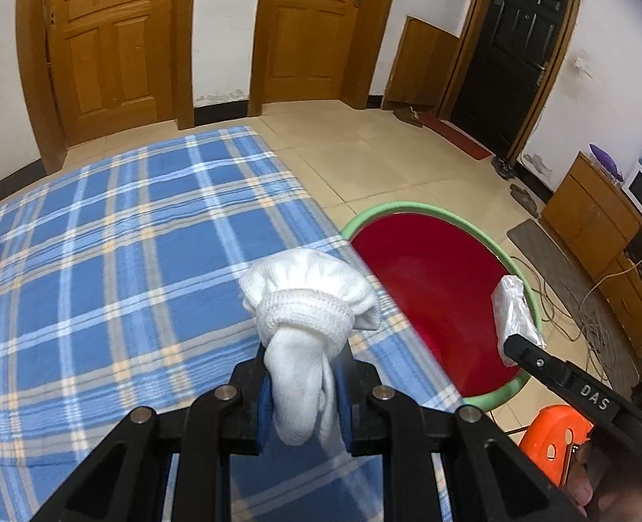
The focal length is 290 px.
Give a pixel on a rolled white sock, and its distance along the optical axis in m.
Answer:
[308, 302], 0.097 m

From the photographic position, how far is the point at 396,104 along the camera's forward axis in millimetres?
2187

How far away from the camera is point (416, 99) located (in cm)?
222.6

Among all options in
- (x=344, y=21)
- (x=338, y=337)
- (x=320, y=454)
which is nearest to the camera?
(x=338, y=337)

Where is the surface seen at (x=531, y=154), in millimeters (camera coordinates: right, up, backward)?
(1753, 887, -1763)

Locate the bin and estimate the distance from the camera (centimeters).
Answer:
[404, 208], 32.6 centimeters

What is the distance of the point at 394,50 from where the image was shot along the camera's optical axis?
5.682ft

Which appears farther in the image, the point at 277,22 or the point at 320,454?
the point at 277,22

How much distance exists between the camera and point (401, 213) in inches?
12.89

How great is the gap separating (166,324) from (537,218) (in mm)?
2132

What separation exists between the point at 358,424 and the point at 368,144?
176.2 centimetres

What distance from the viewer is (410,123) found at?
2067 millimetres

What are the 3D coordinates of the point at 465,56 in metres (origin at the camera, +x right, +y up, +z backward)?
(1.364, 1.897, -1.891)

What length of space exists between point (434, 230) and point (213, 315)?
0.932 feet

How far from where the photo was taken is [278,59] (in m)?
1.599

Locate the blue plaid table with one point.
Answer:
[127,260]

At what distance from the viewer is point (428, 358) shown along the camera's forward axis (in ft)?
0.611

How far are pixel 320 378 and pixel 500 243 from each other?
149.2 cm

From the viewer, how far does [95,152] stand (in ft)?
3.918

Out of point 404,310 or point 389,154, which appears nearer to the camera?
point 404,310
